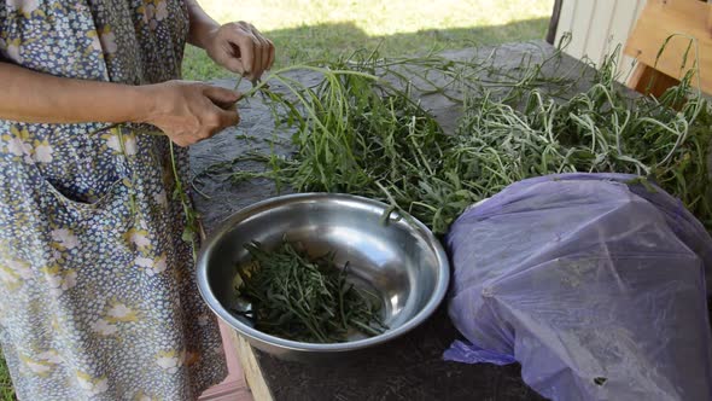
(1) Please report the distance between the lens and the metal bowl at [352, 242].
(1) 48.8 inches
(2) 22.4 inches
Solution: (1) 48.8 inches
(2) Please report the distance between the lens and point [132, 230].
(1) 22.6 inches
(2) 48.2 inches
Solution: (2) 48.2 inches
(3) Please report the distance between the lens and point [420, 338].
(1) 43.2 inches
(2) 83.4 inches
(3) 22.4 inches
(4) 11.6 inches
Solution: (1) 43.2 inches
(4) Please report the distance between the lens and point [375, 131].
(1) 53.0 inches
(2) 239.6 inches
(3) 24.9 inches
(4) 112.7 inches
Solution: (1) 53.0 inches
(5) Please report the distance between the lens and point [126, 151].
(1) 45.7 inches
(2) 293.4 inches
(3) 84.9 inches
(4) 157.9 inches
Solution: (1) 45.7 inches
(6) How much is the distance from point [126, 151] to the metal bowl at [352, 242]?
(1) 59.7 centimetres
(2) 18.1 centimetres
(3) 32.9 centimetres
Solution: (3) 32.9 centimetres
